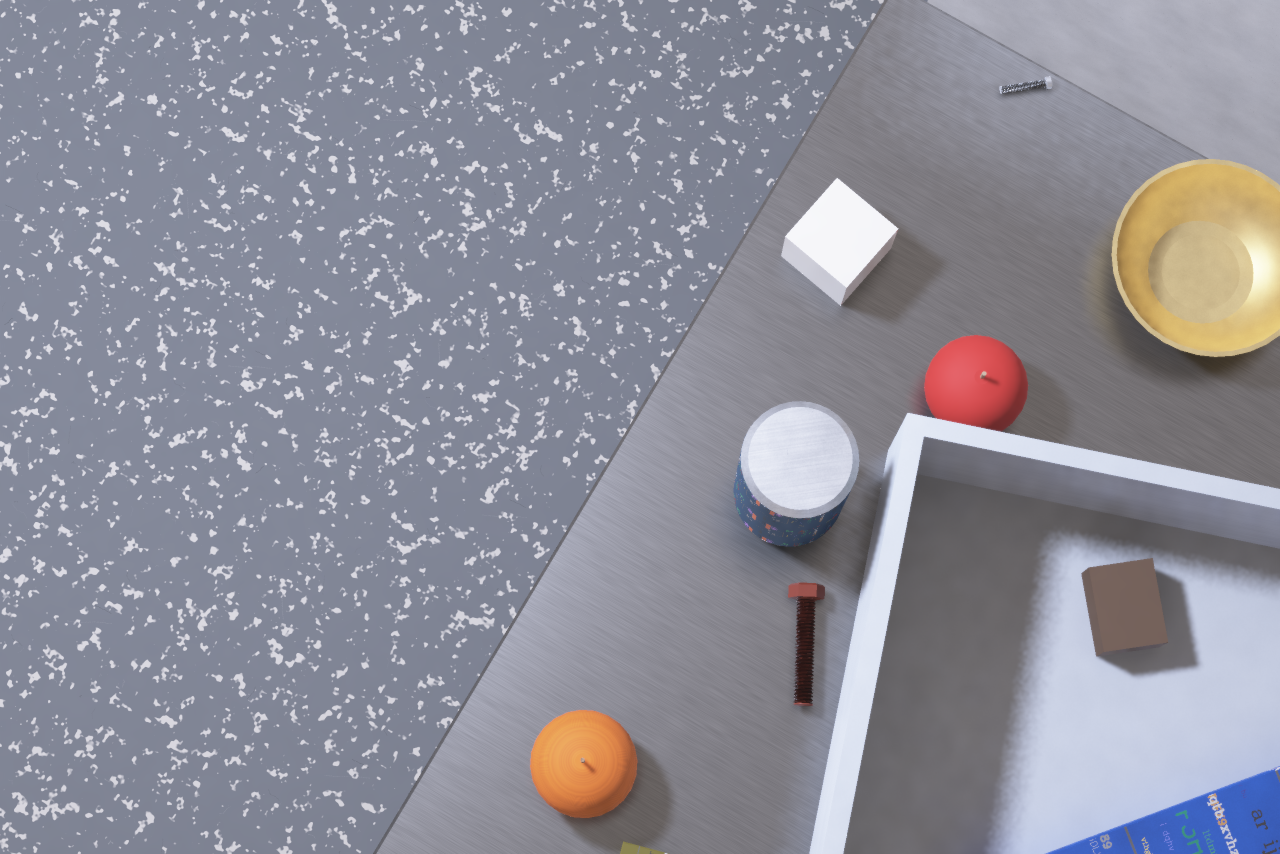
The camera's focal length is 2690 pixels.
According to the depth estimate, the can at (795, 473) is 1.5 meters from the camera.
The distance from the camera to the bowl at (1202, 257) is 1.6 meters.
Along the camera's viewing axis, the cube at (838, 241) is 1.6 meters out.
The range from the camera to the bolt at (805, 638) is 1.6 meters.
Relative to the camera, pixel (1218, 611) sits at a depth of 1.6 meters.
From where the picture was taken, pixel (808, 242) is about 1.6 meters away.
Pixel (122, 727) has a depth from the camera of 2.3 meters.
